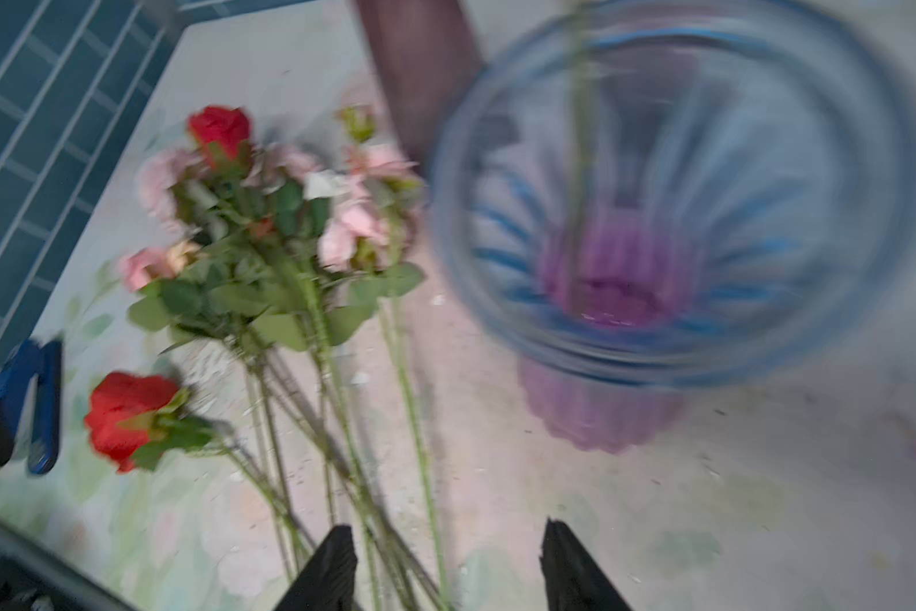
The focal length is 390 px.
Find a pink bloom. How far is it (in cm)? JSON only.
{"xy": [142, 267], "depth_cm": 41.7}
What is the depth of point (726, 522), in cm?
23.8
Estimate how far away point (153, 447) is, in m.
0.359
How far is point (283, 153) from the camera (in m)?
0.394
